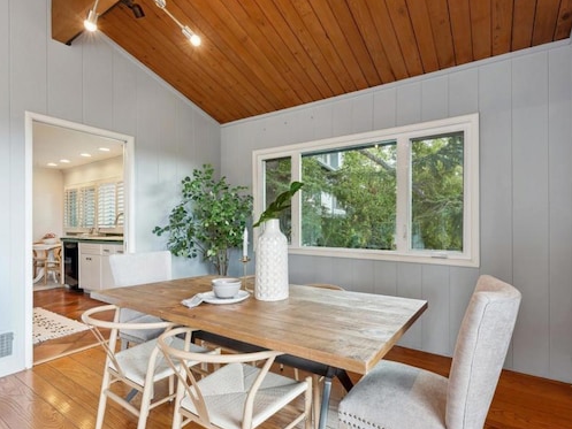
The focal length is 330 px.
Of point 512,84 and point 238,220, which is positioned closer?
point 512,84

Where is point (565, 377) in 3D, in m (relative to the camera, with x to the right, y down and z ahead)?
(1.95, 1.14, 2.09)

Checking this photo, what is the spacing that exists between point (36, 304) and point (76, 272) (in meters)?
0.89

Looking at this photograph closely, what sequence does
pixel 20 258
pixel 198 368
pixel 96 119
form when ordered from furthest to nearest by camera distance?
1. pixel 96 119
2. pixel 20 258
3. pixel 198 368

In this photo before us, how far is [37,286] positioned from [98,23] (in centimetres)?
487

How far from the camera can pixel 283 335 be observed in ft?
3.86

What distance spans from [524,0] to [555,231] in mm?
1510

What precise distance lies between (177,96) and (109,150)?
252 centimetres

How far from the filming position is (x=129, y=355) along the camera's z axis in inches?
69.0

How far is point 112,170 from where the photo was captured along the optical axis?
6240mm

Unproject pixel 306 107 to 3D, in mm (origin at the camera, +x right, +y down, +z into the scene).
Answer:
(233, -1117, 3467)

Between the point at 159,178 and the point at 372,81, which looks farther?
the point at 159,178

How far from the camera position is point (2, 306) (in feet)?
8.56

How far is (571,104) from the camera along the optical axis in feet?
6.89

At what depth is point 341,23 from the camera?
244 cm

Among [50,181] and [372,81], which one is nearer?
[372,81]

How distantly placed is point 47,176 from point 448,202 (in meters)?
8.01

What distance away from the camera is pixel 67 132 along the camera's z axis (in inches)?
186

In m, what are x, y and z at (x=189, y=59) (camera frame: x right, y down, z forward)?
(-0.91, -1.48, 3.28)

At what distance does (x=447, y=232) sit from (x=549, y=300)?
0.84 m

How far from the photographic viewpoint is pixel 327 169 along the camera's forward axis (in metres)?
3.39

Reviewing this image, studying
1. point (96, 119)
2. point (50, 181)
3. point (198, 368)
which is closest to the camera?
point (198, 368)

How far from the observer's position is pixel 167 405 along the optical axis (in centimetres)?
207
